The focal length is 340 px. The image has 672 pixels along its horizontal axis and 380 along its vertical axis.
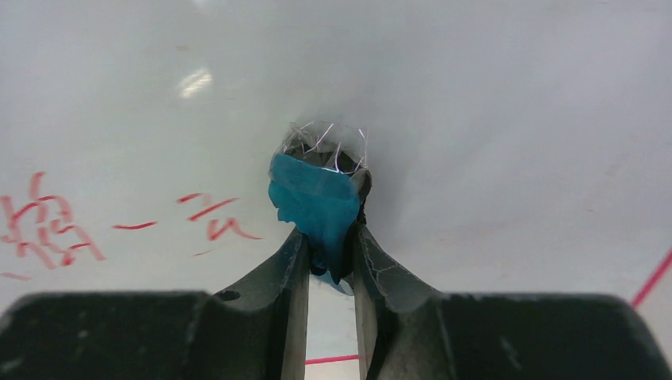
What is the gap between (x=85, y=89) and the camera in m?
0.105

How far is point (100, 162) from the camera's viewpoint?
0.413ft

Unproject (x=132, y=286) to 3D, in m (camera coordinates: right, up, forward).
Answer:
(-0.106, -0.051, 0.179)

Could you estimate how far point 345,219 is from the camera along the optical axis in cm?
11.8

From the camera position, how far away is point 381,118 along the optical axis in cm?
12.0

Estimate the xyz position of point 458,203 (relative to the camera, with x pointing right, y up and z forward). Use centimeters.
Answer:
(5.1, -0.5, 14.1)

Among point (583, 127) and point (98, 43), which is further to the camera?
point (583, 127)

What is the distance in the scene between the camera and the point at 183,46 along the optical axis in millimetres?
99

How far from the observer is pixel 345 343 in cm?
22.0

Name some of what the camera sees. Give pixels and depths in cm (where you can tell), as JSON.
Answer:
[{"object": "small blue-and-black eraser", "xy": [313, 207], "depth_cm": 11.8}, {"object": "red strokes", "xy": [208, 210]}]

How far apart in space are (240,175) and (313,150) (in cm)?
3.5

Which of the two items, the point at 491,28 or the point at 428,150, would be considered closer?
the point at 491,28

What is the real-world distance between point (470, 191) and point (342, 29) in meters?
0.081

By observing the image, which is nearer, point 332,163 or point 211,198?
point 332,163

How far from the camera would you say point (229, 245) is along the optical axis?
15.7 cm

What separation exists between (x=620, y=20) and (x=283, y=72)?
0.104 m

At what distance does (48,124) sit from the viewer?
0.372 ft

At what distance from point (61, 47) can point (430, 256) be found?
0.491ft
